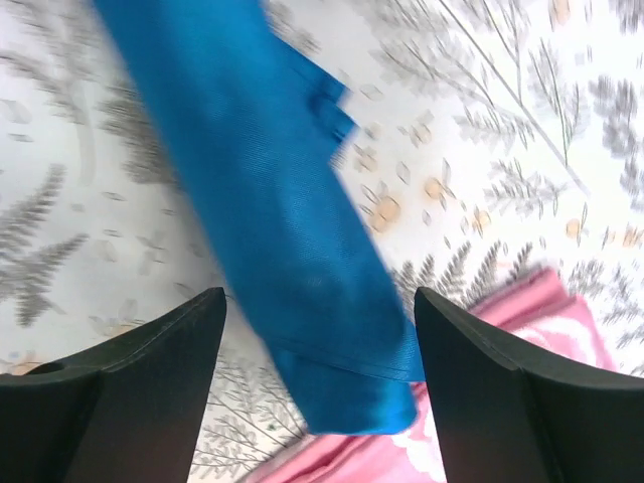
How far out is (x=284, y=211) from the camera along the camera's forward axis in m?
0.137

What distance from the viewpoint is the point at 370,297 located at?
0.150 meters

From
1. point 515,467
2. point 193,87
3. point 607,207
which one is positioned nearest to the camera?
point 515,467

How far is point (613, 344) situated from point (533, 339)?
0.090 metres

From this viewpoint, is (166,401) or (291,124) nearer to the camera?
(166,401)

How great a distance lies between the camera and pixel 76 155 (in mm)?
152

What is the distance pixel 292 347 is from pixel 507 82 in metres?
0.152

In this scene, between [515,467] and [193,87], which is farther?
[193,87]

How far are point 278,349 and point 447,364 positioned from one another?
70mm

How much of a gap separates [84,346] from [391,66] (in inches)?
7.18

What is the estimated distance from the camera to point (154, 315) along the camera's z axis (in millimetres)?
178

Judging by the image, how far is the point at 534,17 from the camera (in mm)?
174

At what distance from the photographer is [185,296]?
17.8 centimetres

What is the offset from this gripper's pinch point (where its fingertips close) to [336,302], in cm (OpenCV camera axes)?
(0.7, 0.2, -0.3)

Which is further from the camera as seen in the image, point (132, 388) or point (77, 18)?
point (77, 18)

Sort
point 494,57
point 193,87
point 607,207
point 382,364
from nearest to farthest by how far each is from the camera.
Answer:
point 193,87 < point 382,364 < point 494,57 < point 607,207

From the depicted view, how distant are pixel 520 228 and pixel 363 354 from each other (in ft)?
0.379

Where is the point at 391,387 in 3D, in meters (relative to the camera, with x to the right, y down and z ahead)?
(0.027, 0.056, 0.155)

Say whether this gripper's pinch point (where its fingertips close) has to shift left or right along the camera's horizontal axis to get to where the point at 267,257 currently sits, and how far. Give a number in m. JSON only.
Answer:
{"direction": "left", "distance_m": 0.018}

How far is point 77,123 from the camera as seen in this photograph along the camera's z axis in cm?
14.9

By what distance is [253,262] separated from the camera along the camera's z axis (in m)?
0.143

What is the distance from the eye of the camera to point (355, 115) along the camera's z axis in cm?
17.0

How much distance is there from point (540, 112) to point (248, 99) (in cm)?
14.2

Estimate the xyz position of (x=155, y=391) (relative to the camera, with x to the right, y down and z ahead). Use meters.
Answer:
(-0.038, 0.033, 0.089)

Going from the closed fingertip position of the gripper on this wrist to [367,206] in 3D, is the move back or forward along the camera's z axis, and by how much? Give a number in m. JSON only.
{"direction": "forward", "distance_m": 0.035}

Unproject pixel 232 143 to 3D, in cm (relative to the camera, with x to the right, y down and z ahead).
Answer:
(-3.0, -3.4, 13.2)

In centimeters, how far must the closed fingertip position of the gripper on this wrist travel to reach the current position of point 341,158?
6.4
